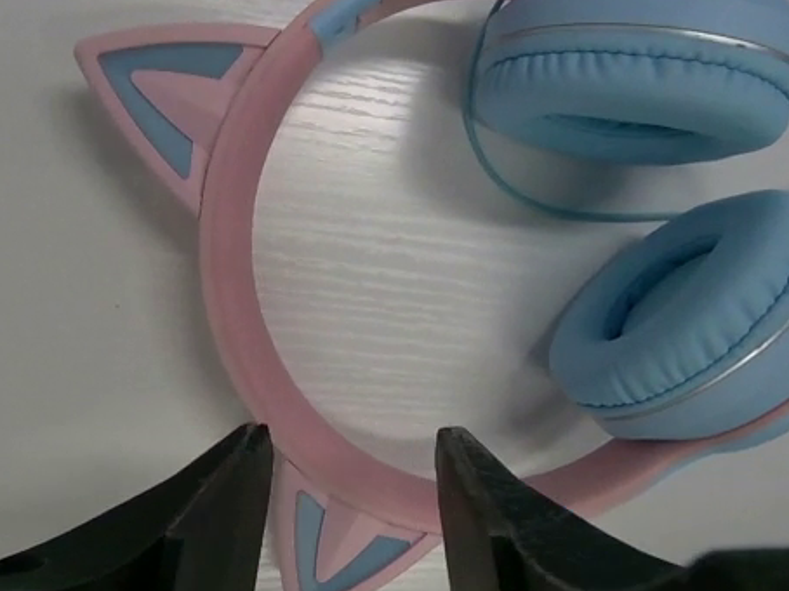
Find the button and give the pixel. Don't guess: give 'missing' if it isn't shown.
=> missing
Where in the image do you see the pink headband, and how far from the camera (in cm)? Don't guess: give 'missing' if it isn't shown.
=> (230, 291), 18 centimeters
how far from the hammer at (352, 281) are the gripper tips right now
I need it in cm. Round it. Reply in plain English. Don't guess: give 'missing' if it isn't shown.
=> missing
